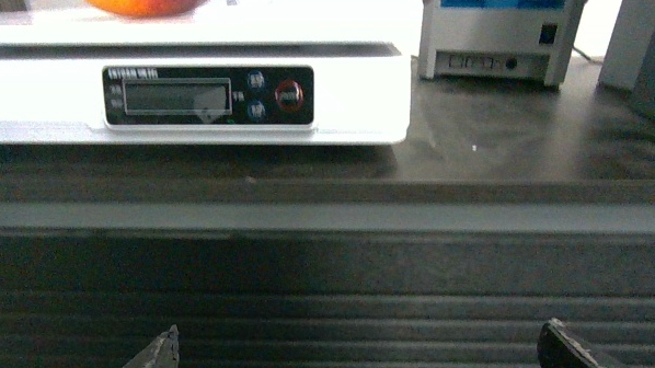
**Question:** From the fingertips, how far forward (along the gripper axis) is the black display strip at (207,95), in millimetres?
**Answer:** Around 209 mm to go.

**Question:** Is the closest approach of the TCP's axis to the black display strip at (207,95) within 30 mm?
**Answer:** No.

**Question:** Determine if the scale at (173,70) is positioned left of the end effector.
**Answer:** Yes.

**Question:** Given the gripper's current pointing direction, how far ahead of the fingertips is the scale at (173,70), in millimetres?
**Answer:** 214 mm forward.

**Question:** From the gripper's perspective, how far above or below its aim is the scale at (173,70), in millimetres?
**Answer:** Moving 27 mm up aligns it.

